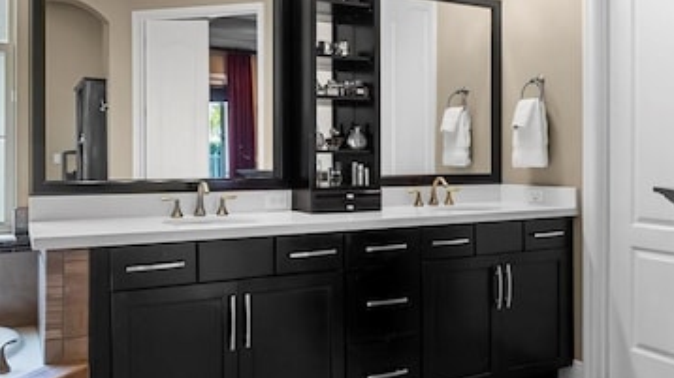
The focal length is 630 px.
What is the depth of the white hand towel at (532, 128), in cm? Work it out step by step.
Edge pixels: (530, 97), (529, 168)
Physical size ≈ 36.9 cm
Size in the image = √((530 - 529)² + (168 - 97)²) = 71 px
Depth = focal length · physical size / size in the image = 630 · 36.9 / 71 = 327.4 cm
